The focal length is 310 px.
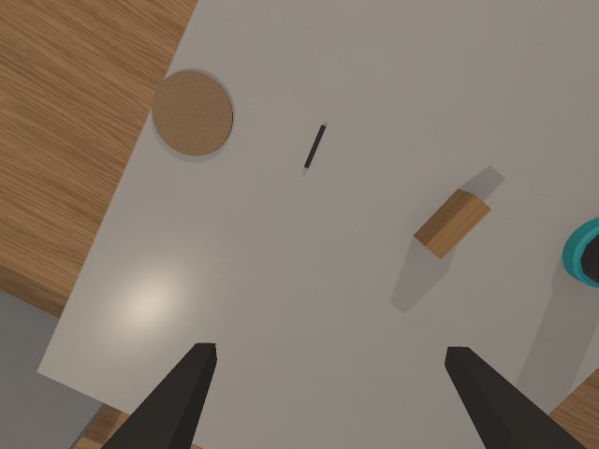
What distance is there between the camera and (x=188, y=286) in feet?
1.430

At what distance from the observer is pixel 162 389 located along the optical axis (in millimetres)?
91

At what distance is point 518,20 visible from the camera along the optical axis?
0.338m

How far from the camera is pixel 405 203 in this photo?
0.396m

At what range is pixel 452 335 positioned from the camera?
448 millimetres

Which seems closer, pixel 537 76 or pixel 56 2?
pixel 537 76

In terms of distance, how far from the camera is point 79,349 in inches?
18.47

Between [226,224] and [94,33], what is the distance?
3.667ft

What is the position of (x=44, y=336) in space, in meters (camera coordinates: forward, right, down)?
(1.291, -1.047, 0.459)

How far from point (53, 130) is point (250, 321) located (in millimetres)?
1217

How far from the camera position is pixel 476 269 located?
16.50 inches

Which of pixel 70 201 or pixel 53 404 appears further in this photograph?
pixel 70 201

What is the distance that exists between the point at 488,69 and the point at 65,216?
4.845 feet

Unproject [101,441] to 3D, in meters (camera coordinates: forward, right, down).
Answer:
(1.595, -1.004, 1.104)

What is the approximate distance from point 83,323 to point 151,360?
0.362ft

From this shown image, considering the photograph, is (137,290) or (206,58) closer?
(206,58)

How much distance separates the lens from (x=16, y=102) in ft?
3.769
